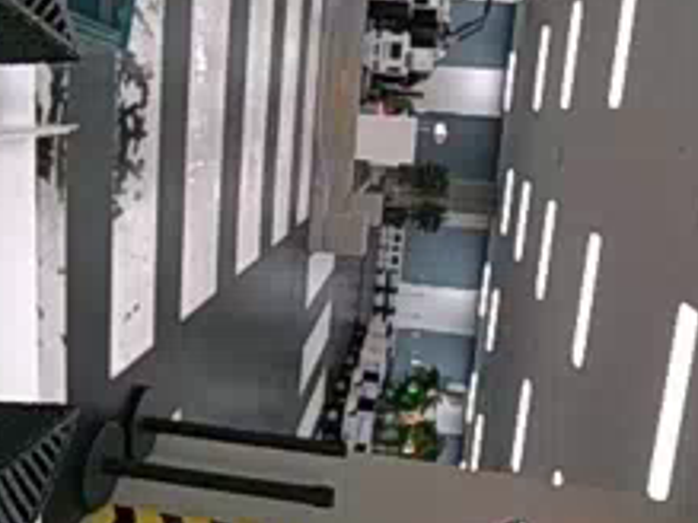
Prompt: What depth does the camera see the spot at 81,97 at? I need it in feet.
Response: 7.0 ft.

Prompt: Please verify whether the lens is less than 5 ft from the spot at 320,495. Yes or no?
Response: No.

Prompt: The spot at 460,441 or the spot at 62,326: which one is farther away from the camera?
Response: The spot at 460,441.

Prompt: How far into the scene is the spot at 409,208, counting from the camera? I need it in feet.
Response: 45.6 ft.

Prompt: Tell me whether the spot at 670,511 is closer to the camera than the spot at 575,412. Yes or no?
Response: Yes.

